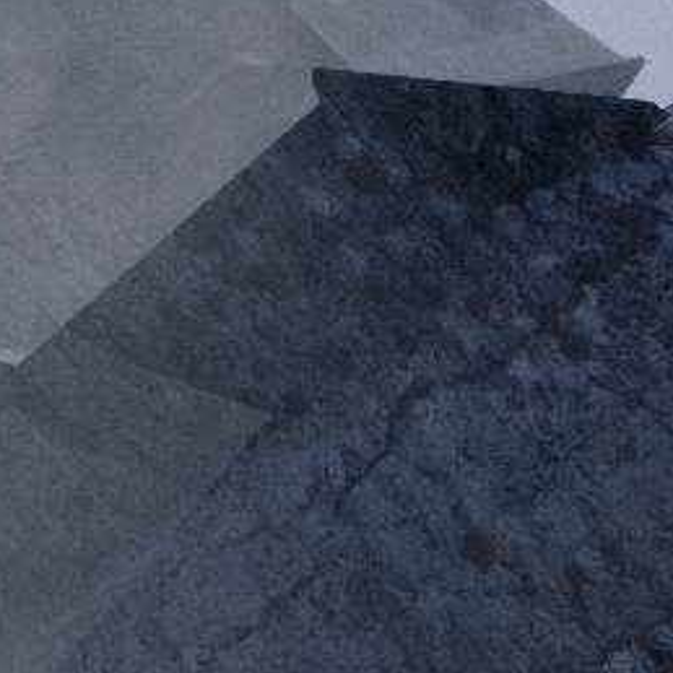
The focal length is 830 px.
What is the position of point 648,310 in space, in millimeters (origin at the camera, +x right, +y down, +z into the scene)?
(1507, -113, 4123)

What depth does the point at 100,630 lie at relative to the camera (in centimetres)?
463

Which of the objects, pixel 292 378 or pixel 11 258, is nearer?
pixel 292 378

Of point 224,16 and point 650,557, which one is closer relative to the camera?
point 650,557

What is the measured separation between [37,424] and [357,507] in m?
1.97

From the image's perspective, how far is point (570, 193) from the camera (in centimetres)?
457

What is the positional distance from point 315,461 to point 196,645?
1.18 m

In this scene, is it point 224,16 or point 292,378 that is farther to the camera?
point 224,16

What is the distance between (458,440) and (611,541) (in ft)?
2.90

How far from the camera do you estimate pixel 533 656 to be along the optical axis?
3.64 m

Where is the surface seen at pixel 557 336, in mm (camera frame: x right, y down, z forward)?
(1107, 13, 4255)

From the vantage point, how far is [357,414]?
4534mm

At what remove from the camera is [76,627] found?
4.70m

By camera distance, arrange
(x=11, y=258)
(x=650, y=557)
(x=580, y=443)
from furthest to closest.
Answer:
(x=11, y=258), (x=580, y=443), (x=650, y=557)

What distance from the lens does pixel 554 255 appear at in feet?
14.6

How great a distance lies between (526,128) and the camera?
14.9 ft

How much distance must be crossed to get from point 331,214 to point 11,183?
37.1 ft

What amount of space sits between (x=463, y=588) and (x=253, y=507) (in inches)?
50.2

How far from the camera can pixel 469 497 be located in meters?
4.08

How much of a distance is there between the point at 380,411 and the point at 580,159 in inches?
67.5

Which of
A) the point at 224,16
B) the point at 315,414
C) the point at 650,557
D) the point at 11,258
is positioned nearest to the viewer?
the point at 650,557

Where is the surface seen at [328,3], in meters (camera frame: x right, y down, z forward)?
(-0.27, -9.31, 24.09)

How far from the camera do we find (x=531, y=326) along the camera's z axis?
4339mm
